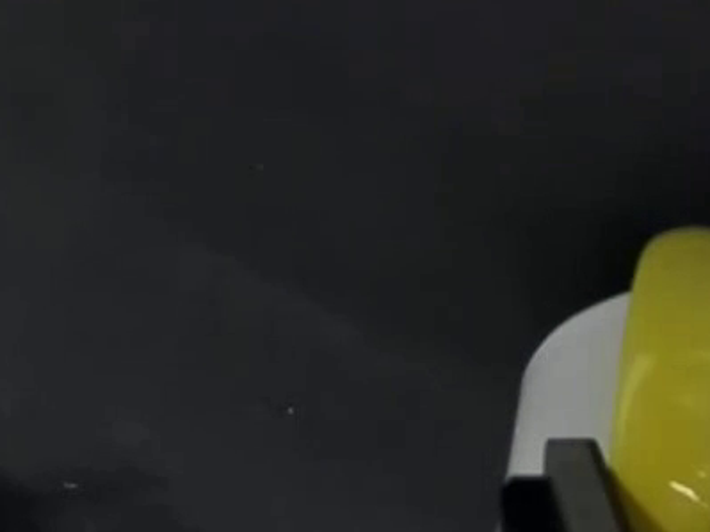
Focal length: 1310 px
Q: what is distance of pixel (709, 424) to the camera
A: approximately 16.3 cm
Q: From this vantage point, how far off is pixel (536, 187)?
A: approximately 25.9 cm
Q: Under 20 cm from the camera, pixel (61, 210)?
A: nope
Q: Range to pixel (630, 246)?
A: approximately 25.9 cm
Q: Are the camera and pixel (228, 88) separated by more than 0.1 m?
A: yep
